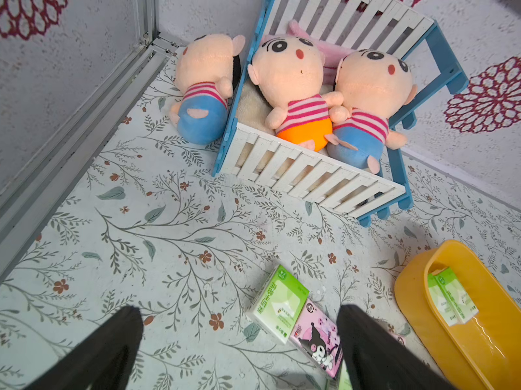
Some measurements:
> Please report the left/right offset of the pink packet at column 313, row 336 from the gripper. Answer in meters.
0.085 m right
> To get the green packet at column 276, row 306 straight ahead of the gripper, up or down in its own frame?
down
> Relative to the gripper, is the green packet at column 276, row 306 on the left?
no
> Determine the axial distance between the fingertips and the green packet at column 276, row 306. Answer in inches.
~4.8 in
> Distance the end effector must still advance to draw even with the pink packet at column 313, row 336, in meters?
~0.106 m
